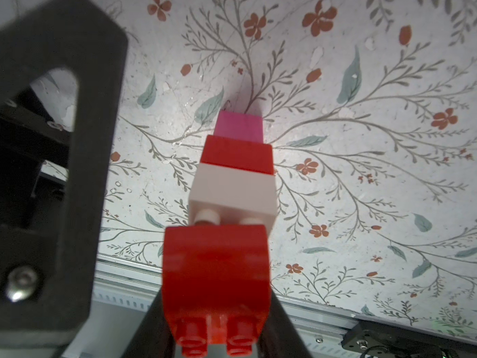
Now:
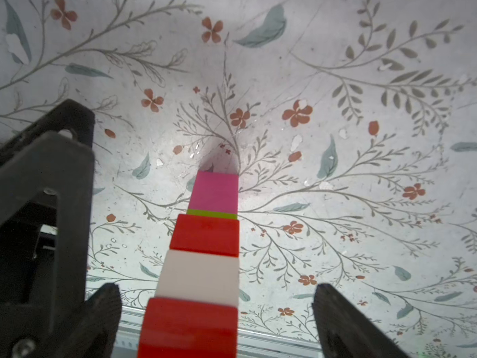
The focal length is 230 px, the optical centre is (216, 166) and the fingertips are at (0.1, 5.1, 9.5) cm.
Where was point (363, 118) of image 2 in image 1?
[394, 21]
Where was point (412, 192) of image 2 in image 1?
[442, 120]
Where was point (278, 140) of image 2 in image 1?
[296, 54]
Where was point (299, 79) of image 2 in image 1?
out of view
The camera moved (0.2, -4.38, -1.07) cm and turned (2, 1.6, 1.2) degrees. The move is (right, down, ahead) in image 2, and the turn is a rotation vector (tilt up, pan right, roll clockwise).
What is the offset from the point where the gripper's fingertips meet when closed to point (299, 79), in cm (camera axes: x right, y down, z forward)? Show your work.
Same point in image 1: out of view, so can't triangulate
Depth ≈ 13.5 cm
Right of the camera ≈ 4.9 cm
Down from the camera ≈ -4.7 cm
From the fingertips = (right, down, depth) - fingertips = (4.9, -4.7, 13.5) - (0.1, 5.1, 9.5) = (4.8, -9.8, 4.0) cm
Between the fingers? no
